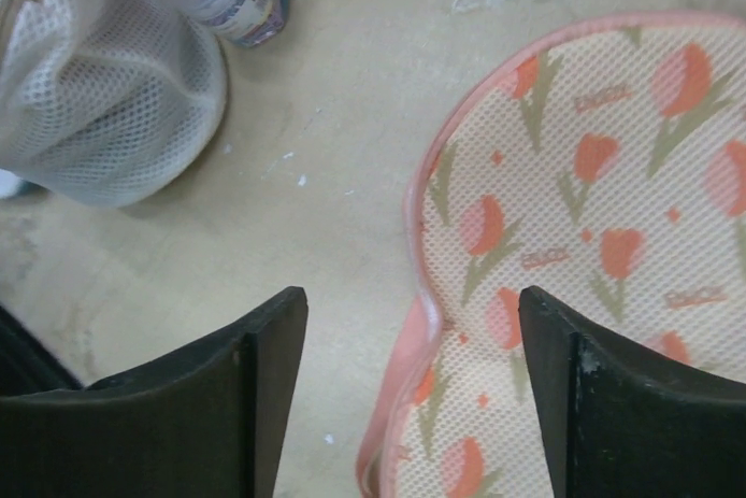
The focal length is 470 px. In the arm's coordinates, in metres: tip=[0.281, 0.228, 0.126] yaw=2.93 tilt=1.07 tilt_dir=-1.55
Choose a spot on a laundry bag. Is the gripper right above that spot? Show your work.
Laundry bag: at (90, 70)
Going straight down, the gripper lands at: (476, 298)
Error right in the picture ≈ -0.193 m
Error up in the picture ≈ 0.122 m
Picture right, in the arm's axes = (cos(yaw), sin(yaw)) = (cos(2.93), sin(2.93)) = (-0.978, 0.210)
Picture up, in the arm's axes = (-sin(yaw), cos(yaw)) = (-0.210, -0.978)
Move = error right × picture right + error up × picture up = -0.193 × (-0.978, 0.210) + 0.122 × (-0.210, -0.978) = (0.163, -0.160) m
Goal = tip + move = (0.281, 0.228) + (0.163, -0.160) = (0.444, 0.068) m
Distance to move = √(0.163² + (-0.160)²) = 0.228 m
Lined up (within 0.02 m)? 0.228 ≥ 0.02, so no
